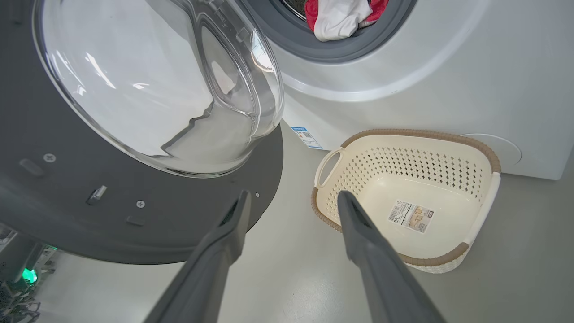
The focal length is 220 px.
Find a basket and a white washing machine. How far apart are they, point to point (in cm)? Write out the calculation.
Basket: pixel (419, 175), depth ≈ 50.5 cm
White washing machine: pixel (457, 67), depth ≈ 28.5 cm
Gap across the image ≈ 16.0 cm
Depth gap = 50.5 − 28.5 = 22.0 cm
Straight-line distance = √(gap across the image² + depth gap²) = √(16.0² + 22.0²) = 27.2 cm
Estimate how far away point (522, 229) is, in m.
0.36
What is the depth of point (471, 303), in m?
0.36
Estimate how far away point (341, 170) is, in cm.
53.8
